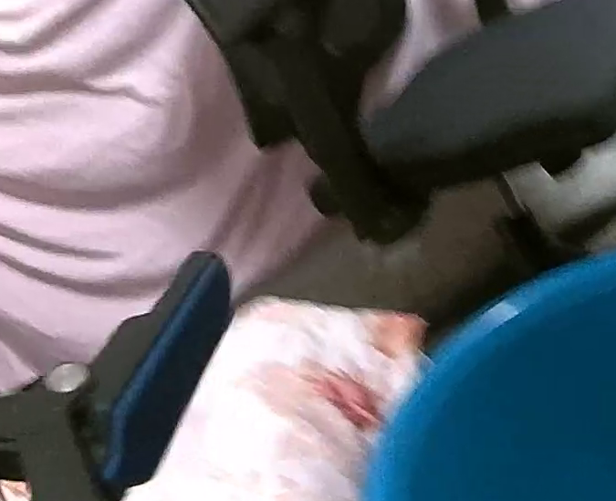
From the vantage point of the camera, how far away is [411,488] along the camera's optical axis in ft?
0.977

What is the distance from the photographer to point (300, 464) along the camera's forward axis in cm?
28.1

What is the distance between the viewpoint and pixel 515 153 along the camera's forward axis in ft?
1.598

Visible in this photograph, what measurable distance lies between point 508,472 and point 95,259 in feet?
3.316

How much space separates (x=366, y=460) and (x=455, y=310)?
31.40 inches

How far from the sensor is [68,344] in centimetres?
122.7

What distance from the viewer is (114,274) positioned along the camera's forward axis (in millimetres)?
1172

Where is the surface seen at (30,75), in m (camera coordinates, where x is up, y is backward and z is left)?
(0.314, -1.019, 0.588)

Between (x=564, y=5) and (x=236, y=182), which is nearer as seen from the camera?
(x=564, y=5)

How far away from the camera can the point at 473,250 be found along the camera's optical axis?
1.201m

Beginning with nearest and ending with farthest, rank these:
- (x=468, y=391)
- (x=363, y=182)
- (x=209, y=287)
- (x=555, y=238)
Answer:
(x=209, y=287), (x=468, y=391), (x=363, y=182), (x=555, y=238)

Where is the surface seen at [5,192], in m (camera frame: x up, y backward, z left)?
(0.085, -1.127, 0.682)

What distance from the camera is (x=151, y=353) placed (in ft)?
0.304

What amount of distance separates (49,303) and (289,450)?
108.6 cm

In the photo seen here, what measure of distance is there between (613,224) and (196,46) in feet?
2.782

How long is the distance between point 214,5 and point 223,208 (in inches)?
21.82

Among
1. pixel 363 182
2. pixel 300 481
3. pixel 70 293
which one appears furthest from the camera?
pixel 70 293

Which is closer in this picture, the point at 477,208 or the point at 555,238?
the point at 555,238

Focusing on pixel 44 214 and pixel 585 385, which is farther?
pixel 44 214

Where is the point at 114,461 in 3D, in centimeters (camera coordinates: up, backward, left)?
(-3.2, -7.5, 2.9)

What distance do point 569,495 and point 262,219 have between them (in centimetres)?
83.7

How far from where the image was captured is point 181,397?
0.099 meters

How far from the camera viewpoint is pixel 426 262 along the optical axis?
1.215 m
